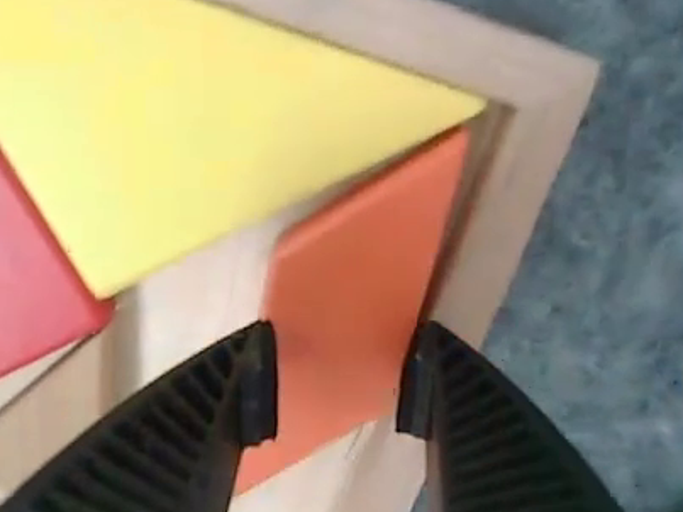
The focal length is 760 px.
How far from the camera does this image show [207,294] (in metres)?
0.129

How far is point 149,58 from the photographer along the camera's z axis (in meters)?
0.111

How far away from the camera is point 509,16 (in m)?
0.121

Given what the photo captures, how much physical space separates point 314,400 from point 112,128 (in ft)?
0.186

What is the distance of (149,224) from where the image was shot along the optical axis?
11.9cm

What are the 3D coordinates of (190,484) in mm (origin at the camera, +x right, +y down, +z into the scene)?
(-18, 27, 91)

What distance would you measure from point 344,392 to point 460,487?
1.72 inches

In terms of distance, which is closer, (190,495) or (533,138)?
(190,495)

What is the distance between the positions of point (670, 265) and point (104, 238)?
97 mm

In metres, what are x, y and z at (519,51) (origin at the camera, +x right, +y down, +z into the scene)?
(0.027, -0.031, 0.114)

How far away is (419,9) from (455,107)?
0.051ft

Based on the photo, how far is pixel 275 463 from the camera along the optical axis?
0.138m

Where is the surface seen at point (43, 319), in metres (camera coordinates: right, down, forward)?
(-0.048, 0.010, 0.124)

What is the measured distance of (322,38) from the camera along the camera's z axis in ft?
0.368

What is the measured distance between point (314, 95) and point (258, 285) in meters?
0.034

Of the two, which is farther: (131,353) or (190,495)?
(131,353)

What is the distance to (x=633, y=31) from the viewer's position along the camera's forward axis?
0.122 meters

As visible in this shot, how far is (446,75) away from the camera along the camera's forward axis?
115 mm

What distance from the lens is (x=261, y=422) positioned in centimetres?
11.4
